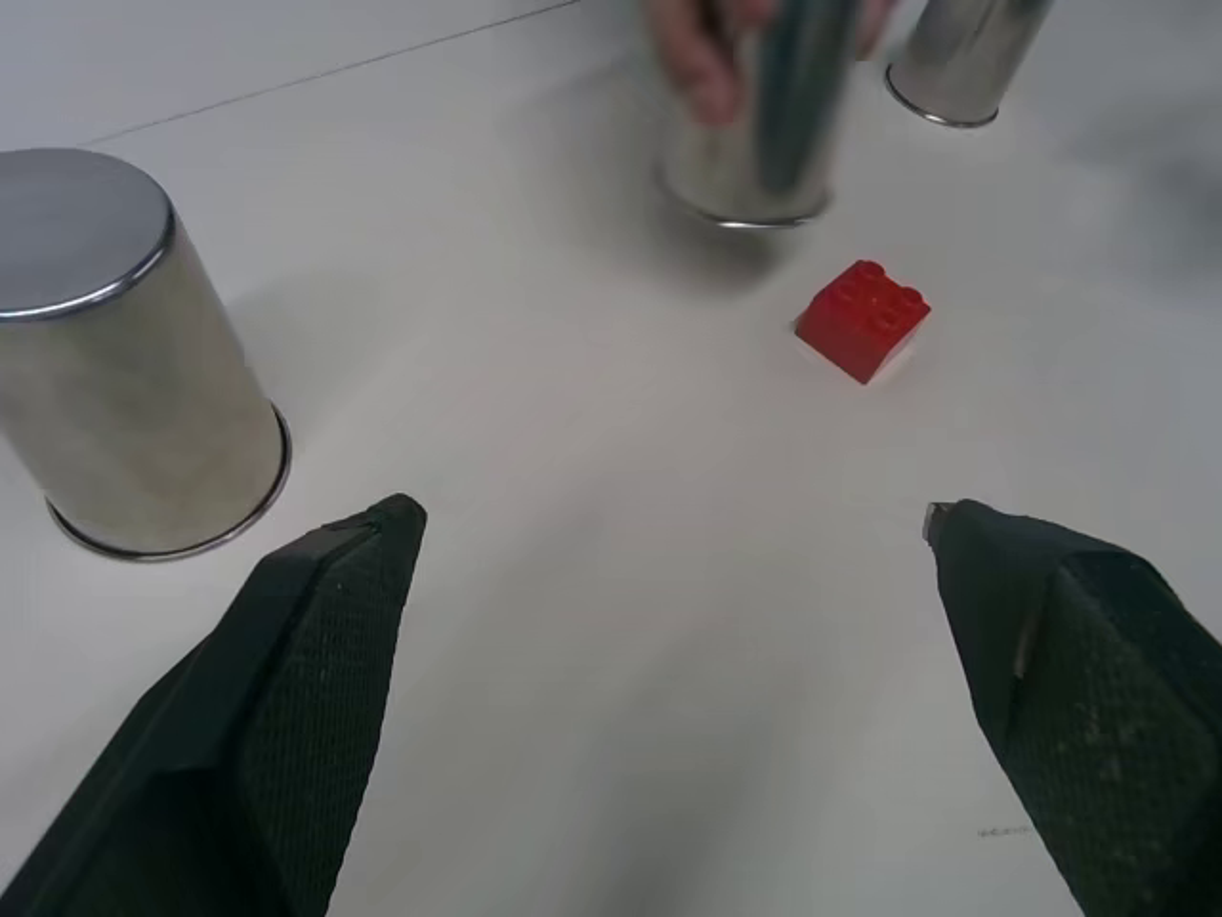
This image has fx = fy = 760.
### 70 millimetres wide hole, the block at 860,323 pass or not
yes

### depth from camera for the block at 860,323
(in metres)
Somewhere near 0.259 metres.

